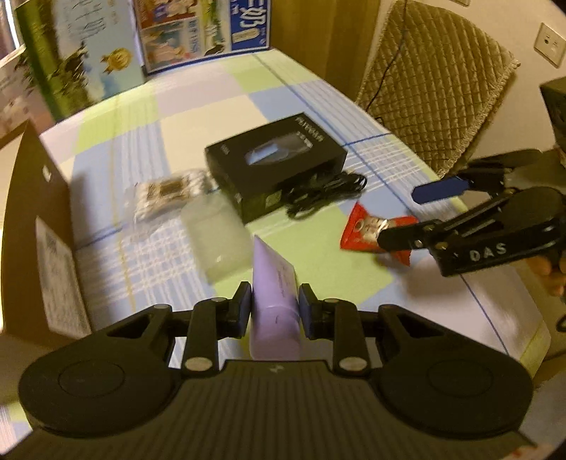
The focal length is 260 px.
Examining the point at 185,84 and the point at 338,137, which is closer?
the point at 338,137

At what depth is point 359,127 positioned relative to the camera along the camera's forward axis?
349mm

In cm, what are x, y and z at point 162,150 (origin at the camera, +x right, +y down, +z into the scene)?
(-14.6, -9.5, 30.6)

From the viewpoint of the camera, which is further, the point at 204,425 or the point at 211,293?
the point at 211,293

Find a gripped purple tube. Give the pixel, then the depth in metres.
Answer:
(274, 301), 0.127 metres

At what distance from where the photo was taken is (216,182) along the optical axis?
266mm

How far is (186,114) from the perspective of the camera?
1.146 ft

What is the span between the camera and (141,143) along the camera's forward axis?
314mm

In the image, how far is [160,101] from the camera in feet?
1.223

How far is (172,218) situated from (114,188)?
0.318 feet

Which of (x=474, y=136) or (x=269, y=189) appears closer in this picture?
(x=269, y=189)

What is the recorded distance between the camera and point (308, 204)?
256 mm

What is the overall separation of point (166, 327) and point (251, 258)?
150 mm

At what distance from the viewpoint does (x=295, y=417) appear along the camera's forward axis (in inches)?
1.70

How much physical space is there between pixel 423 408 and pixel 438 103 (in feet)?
2.530

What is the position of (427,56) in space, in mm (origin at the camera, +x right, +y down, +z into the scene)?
(421, -469, 532)

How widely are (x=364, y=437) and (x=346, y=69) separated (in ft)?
3.211

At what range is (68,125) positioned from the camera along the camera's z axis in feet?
1.139
